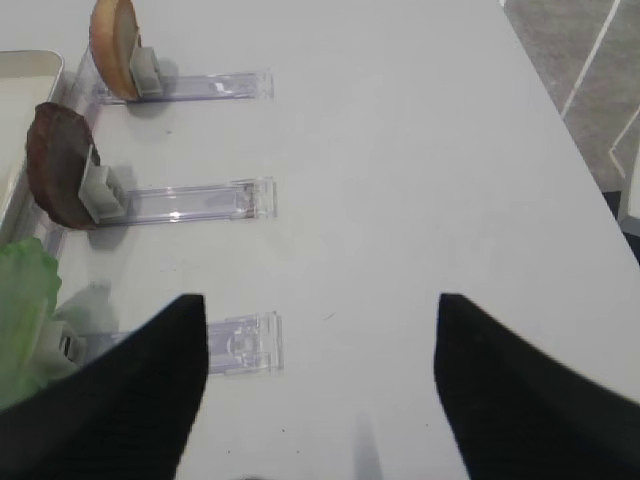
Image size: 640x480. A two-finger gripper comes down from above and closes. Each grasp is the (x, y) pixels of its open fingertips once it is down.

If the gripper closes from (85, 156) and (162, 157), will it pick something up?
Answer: No

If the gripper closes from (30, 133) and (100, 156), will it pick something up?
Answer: Yes

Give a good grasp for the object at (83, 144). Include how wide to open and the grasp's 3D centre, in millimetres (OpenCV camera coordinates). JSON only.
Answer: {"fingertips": [[9, 171], [105, 133]], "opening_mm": 67, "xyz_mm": [-187, -51, 348]}

